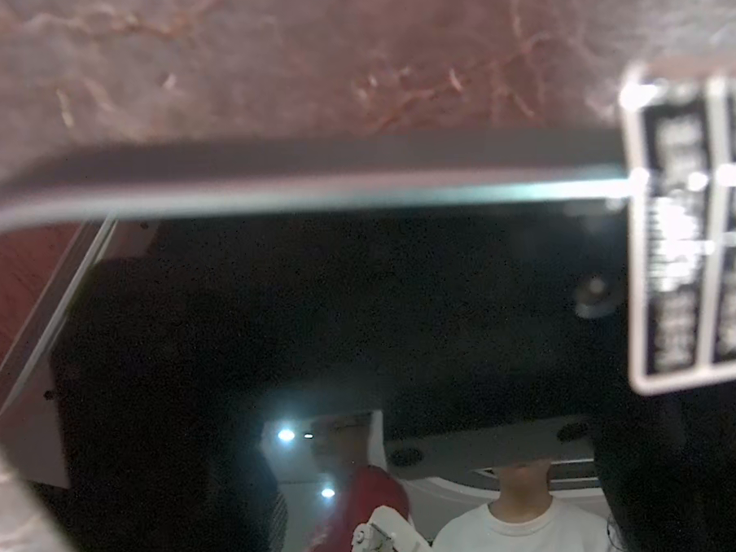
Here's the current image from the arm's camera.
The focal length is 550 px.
Distance of the point at (309, 63) from the lens, in inches?
2.9
Determine whether the point at (124, 128) is positioned at a distance of less than 5 in from the camera. Yes or no?
Yes
depth from camera for the point at (117, 67)
(Unit: inches)
3.0
Check whether the distance from the camera to the point at (353, 129) is below 6 in. Yes or no?
Yes
Using depth, how far is the point at (492, 107) from the point at (309, 63), in inches?
1.0
What is the distance between the camera and the point at (34, 136), in inches?
3.2
Taking depth into account, what's the distance between the point at (119, 91) and the point at (117, 67), in inches?
0.1
Depth reading at the point at (492, 107), in inches?
2.9
